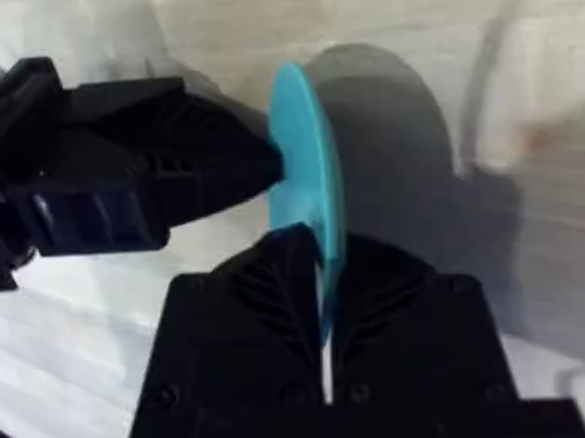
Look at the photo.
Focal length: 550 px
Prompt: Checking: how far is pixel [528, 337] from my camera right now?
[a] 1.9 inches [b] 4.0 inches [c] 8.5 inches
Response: [c] 8.5 inches

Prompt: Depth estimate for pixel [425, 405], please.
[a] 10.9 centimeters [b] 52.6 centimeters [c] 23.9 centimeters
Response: [a] 10.9 centimeters

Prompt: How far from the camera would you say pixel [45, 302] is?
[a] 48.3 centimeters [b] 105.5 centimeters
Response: [a] 48.3 centimeters

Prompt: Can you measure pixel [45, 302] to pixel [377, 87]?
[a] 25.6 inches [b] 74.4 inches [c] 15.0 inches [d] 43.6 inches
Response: [c] 15.0 inches

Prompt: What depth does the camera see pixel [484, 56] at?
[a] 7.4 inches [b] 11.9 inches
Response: [a] 7.4 inches

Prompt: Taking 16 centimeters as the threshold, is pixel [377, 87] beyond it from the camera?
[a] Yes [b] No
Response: [a] Yes

